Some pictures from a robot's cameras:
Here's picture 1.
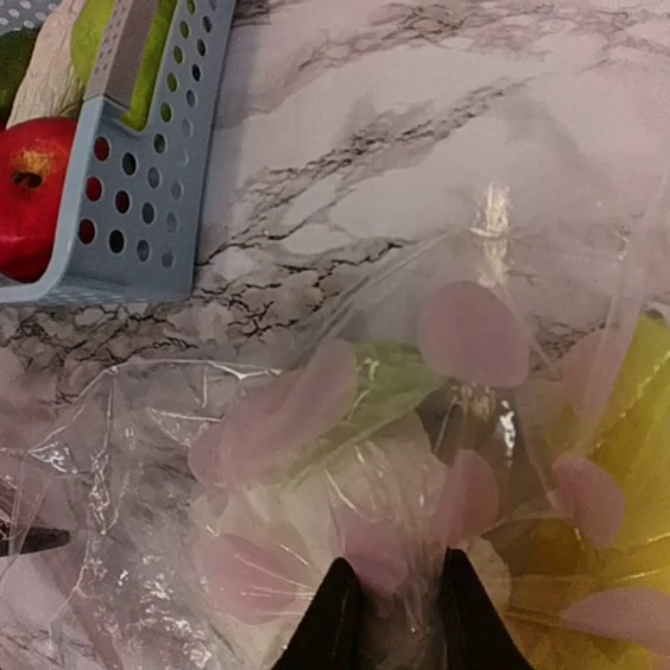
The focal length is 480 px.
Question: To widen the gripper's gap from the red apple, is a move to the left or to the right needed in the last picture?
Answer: right

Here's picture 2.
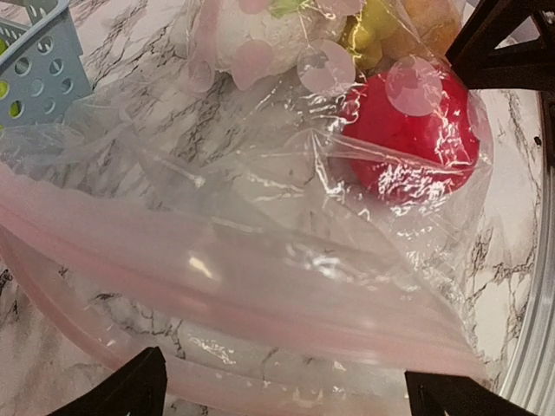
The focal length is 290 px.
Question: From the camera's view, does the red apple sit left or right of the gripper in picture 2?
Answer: right

